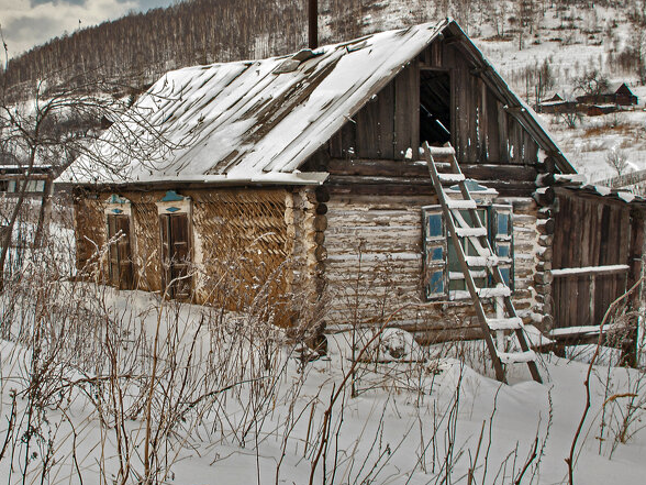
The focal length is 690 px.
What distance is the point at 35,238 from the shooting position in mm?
4975

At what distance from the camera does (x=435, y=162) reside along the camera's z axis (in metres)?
11.2

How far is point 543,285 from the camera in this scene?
12.5 meters

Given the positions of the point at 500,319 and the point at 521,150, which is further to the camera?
the point at 521,150

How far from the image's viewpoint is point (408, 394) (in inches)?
275

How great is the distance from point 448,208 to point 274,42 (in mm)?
72761

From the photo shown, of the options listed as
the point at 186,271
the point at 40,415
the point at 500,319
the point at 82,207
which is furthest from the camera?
the point at 82,207

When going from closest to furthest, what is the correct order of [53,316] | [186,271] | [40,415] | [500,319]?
[40,415] < [53,316] < [500,319] < [186,271]

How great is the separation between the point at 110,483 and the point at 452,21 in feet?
31.2

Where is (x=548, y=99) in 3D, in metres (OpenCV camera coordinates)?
(19.46, -12.54, 62.71)

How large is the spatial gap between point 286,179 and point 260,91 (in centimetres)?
448

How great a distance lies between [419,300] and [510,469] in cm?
615

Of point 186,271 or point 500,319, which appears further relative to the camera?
point 186,271

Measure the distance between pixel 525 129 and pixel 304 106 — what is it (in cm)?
380

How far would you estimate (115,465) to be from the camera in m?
3.04

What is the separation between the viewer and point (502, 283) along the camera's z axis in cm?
959

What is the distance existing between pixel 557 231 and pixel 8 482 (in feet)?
39.7

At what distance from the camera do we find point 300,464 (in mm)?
3751

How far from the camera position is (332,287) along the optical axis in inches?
407

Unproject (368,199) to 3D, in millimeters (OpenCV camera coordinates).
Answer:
(673, -663, 10694)

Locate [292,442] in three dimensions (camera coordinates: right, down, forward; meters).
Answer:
(-0.20, 1.23, 4.31)

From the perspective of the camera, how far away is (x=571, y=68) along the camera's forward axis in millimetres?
76882

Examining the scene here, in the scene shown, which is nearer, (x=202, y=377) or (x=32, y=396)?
(x=32, y=396)
